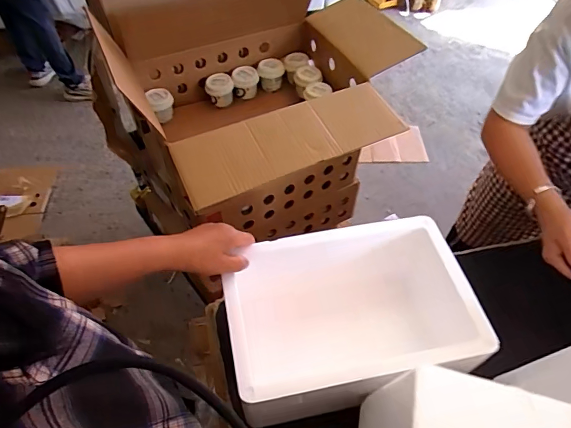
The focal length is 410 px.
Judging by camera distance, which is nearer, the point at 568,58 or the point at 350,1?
the point at 568,58

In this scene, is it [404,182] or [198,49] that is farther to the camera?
[404,182]

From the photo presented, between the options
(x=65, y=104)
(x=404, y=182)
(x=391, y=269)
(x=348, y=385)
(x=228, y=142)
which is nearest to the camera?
(x=348, y=385)

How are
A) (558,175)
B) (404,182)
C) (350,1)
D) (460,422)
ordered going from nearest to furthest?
(460,422), (558,175), (350,1), (404,182)

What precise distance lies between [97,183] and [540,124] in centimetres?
182.3

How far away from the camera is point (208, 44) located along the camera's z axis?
99.7cm

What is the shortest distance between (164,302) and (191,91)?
0.93 meters

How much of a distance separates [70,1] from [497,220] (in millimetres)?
2407

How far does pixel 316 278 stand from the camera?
687 millimetres

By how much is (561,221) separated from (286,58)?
28.66 inches

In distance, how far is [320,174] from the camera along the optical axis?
100.4 centimetres

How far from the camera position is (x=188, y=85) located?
1037mm

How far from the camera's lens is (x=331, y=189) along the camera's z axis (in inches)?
42.67

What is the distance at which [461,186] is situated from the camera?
2062 millimetres

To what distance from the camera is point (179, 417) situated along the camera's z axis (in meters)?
0.32

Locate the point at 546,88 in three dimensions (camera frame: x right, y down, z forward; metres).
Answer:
(0.458, -0.221, 0.739)

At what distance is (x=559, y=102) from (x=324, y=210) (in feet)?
1.86

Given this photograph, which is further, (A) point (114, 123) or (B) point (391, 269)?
(A) point (114, 123)

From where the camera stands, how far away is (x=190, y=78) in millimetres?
1029

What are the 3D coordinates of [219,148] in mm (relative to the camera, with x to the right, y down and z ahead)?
(-121, -121, 755)

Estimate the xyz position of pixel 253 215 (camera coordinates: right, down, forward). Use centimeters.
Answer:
(-7.5, 0.4, 96.8)

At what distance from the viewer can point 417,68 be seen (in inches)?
98.02

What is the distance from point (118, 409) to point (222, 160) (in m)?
0.52
